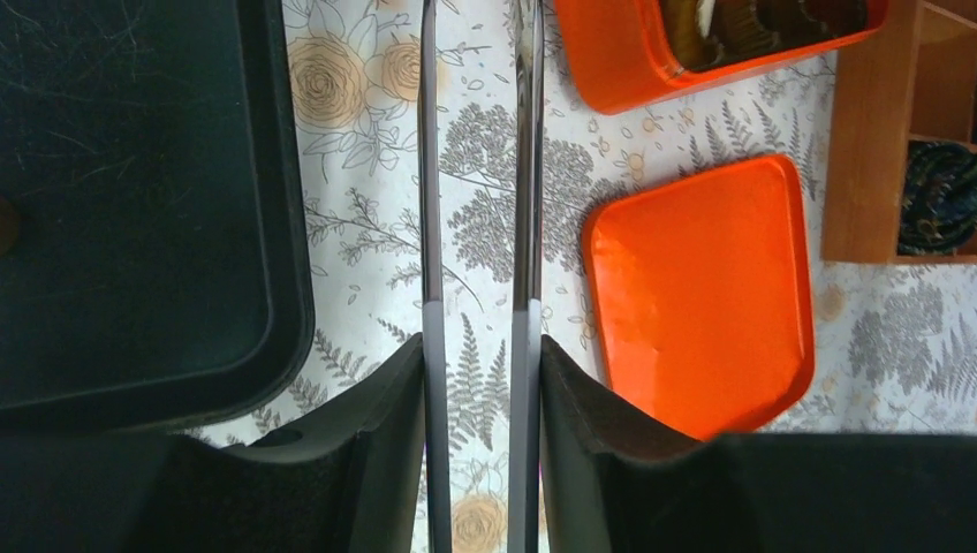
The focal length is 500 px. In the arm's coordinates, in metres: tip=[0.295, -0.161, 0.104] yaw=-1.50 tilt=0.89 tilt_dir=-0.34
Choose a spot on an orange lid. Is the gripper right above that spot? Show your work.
Orange lid: pixel (697, 244)
Going straight down, the gripper lands at: (393, 306)
Offset right in the picture ≈ 0.197 m
Offset up in the picture ≈ 0.030 m
Picture right, in the arm's axes = (cos(yaw), sin(yaw)) = (cos(-1.50), sin(-1.50)) = (0.071, -0.997)
Picture up, in the arm's axes = (-sin(yaw), cos(yaw)) = (0.997, 0.071)
Move = offset right · picture right + offset up · picture up = 0.197 · (0.071, -0.997) + 0.030 · (0.997, 0.071) = (0.044, -0.194) m
New position = tip + move = (0.295, -0.161) + (0.044, -0.194) = (0.339, -0.355) m
Length of the move = √(0.044² + (-0.194)²) = 0.199 m
Lined up (within 0.02 m)? 0.199 ≥ 0.02, so no
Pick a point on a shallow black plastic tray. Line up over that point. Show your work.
Shallow black plastic tray: pixel (157, 322)
Going straight down, the gripper lands at: (393, 306)
Offset right in the picture ≈ -0.096 m
Offset up in the picture ≈ -0.002 m
Picture right, in the arm's axes = (cos(yaw), sin(yaw)) = (cos(-1.50), sin(-1.50)) = (0.071, -0.997)
Picture up, in the arm's axes = (-sin(yaw), cos(yaw)) = (0.997, 0.071)
Move = offset right · picture right + offset up · picture up = -0.096 · (0.071, -0.997) + (-0.002) · (0.997, 0.071) = (-0.009, 0.096) m
New position = tip + move = (0.295, -0.161) + (-0.009, 0.096) = (0.286, -0.065) m
Length of the move = √((-0.009)² + 0.096²) = 0.096 m
Lined up before moving (within 0.02 m)? 0.096 ≥ 0.02, so no
